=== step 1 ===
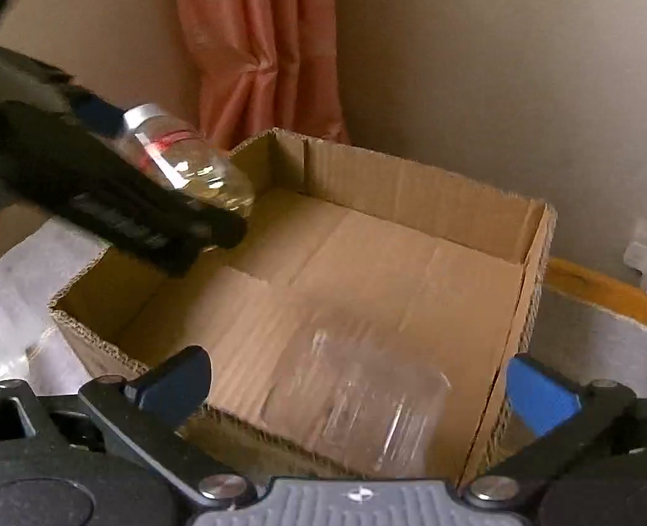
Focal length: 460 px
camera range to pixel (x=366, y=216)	405mm
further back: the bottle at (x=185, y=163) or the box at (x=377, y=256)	the box
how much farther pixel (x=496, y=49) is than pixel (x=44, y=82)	537mm
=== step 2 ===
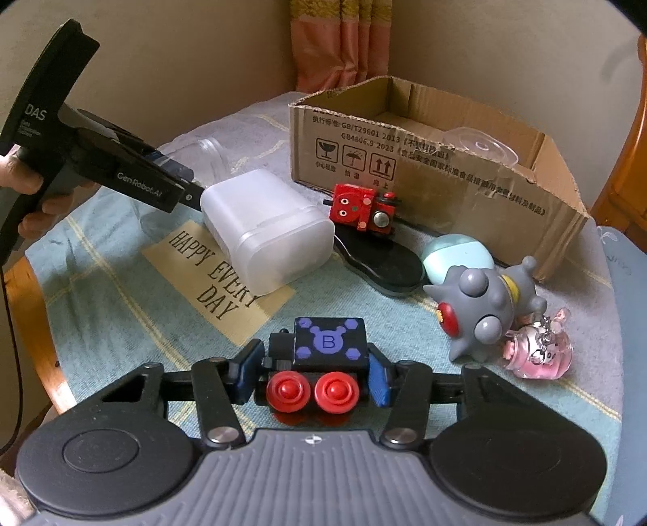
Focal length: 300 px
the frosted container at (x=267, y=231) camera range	169mm
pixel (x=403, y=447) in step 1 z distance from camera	248mm
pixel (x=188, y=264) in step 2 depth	208mm
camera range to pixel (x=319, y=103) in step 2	249mm
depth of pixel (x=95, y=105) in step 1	224mm
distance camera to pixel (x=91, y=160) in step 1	134mm
